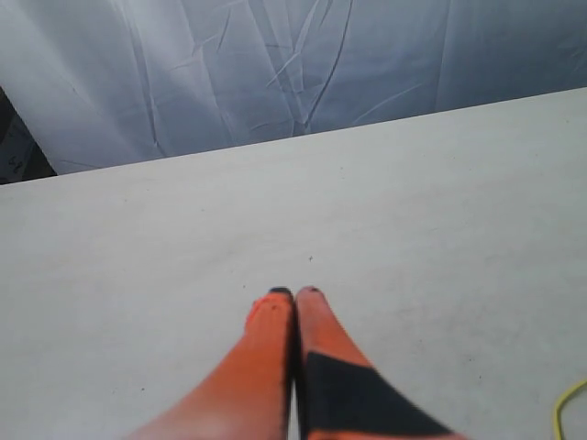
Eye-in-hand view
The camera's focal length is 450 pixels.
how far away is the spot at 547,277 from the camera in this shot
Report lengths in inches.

around 19.4 inches

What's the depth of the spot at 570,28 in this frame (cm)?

around 78.5 centimetres

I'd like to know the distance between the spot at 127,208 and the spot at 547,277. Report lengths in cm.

around 52.1 centimetres

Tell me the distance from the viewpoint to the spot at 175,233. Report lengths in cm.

around 58.2 centimetres

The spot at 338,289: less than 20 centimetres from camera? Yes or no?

no

